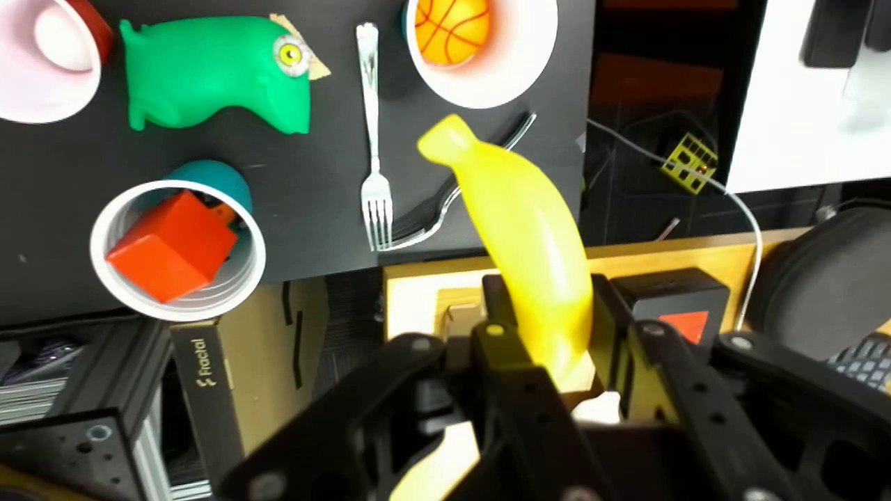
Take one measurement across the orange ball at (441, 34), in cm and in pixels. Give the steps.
Actual size ~ 5.7 cm
Endpoints: (414, 34), (490, 34)
Size in the image = 490 - 414 = 76 px
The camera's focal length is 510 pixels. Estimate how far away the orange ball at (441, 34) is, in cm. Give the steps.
Depth = focal length * actual size / size in the image = 510 * 5.7 / 76 = 38.2 cm
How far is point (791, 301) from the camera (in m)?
0.587
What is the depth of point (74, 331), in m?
0.457
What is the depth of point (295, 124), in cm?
36.8
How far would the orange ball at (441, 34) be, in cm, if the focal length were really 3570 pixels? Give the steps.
Depth = focal length * actual size / size in the image = 3570 * 5.7 / 76 = 267.8 cm
